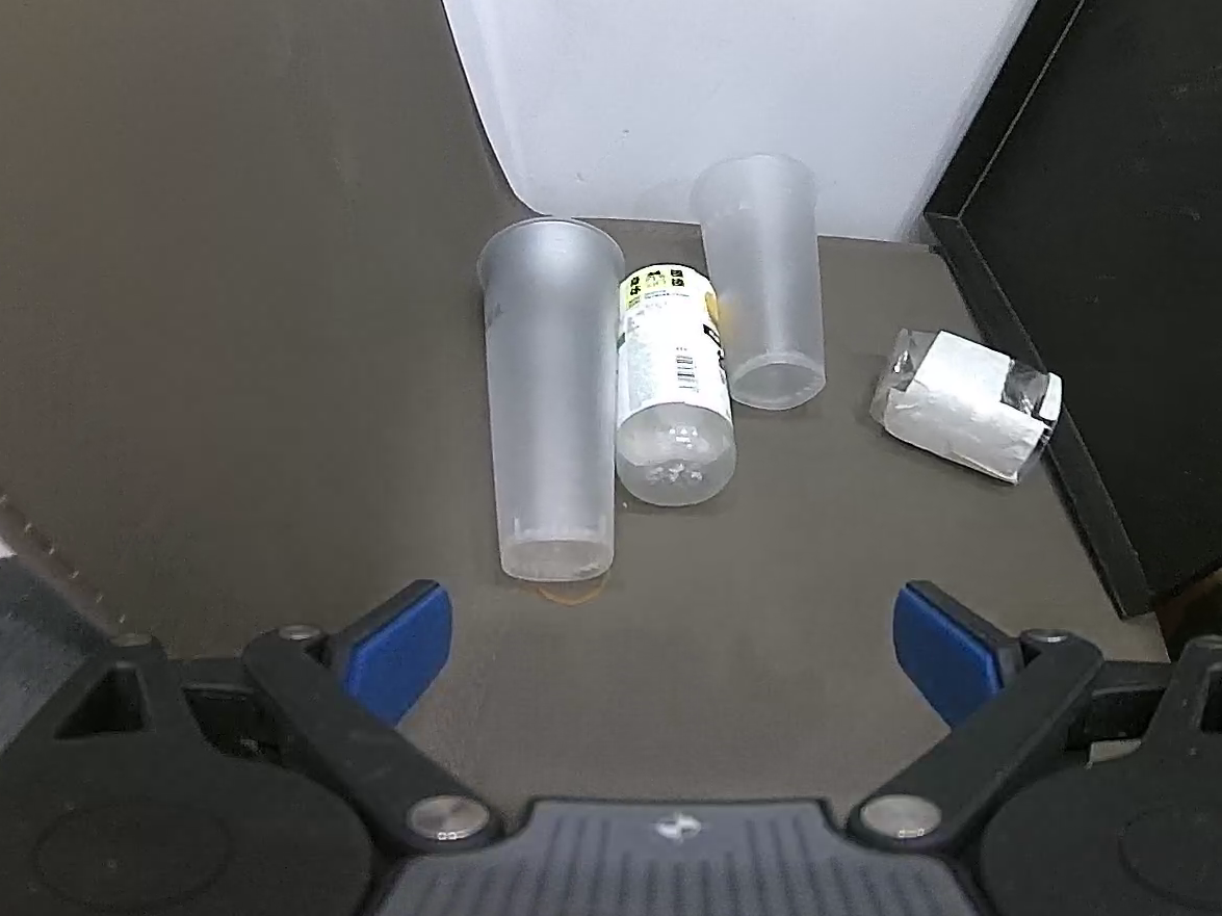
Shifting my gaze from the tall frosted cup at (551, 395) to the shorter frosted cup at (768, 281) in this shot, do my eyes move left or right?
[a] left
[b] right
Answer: b
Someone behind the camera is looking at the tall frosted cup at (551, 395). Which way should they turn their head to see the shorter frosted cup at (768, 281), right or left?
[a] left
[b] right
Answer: b
